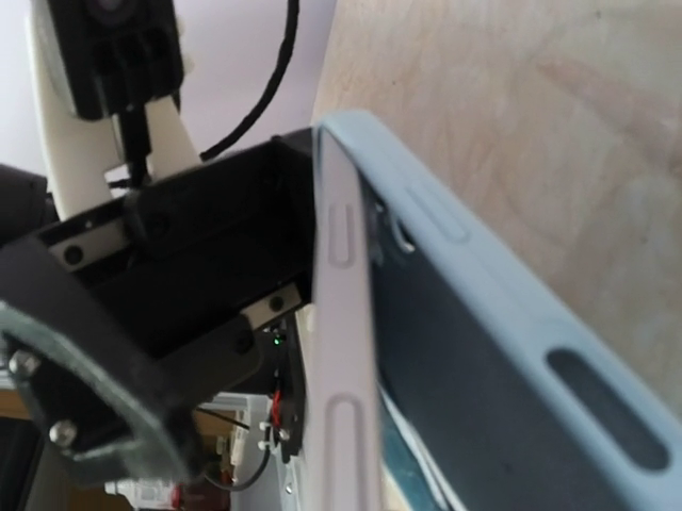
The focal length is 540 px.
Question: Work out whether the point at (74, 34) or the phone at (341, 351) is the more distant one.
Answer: point at (74, 34)

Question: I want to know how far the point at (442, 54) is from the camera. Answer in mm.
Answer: 250

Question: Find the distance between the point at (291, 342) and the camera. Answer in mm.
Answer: 504

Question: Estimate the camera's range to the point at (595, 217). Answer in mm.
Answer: 137

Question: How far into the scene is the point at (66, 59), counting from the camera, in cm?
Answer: 12.6

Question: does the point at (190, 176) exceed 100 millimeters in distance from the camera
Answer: Yes.

